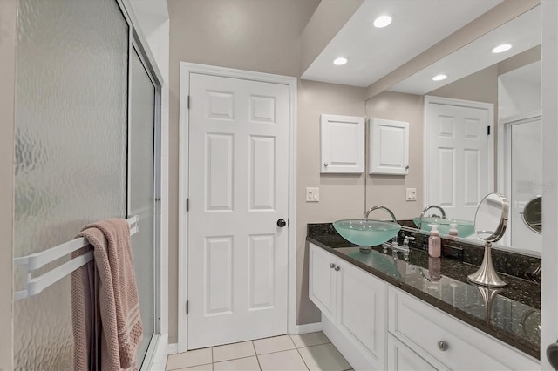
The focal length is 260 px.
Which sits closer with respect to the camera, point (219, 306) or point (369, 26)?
point (369, 26)

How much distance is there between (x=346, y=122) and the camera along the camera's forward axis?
2266 mm

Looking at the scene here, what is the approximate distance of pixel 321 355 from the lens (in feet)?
6.15

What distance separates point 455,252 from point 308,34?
1861mm

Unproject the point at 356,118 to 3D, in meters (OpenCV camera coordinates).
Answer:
(0.69, -0.60, 2.29)

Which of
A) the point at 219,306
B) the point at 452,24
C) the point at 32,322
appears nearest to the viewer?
the point at 32,322

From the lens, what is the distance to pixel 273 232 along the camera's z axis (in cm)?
211

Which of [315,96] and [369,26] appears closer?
[369,26]

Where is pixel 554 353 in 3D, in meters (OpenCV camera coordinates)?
(0.47, 0.29, 0.44)

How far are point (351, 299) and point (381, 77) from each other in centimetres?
173

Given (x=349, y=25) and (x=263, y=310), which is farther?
(x=263, y=310)

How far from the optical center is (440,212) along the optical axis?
1633 mm

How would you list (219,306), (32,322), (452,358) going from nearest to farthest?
(32,322)
(452,358)
(219,306)

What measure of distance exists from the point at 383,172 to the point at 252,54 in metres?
1.45

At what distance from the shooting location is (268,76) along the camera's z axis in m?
2.11

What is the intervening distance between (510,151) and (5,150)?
69.1 inches

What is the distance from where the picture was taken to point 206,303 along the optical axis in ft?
6.42

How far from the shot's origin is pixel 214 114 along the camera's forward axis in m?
1.99

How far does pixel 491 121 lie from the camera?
1339 millimetres

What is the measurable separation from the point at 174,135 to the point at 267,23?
120 cm

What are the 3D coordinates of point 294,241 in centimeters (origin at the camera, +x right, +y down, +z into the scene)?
(13, 47, 216)

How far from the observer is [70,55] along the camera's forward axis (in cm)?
70

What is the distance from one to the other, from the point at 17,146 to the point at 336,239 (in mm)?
1932
